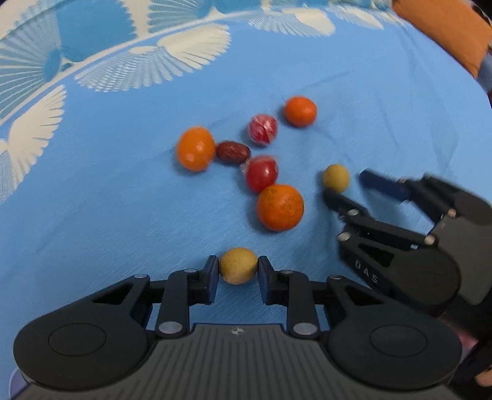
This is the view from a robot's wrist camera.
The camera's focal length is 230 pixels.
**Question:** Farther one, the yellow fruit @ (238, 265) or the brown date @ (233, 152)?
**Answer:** the brown date

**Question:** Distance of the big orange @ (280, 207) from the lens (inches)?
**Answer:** about 6.6 inches

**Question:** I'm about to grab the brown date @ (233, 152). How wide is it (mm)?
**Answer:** about 20 millimetres

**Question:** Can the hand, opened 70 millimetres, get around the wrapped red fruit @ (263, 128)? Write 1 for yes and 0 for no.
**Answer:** 1

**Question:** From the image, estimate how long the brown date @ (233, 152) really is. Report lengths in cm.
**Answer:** about 3.2 centimetres

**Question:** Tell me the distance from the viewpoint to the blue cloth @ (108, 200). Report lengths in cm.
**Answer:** about 19.1 centimetres

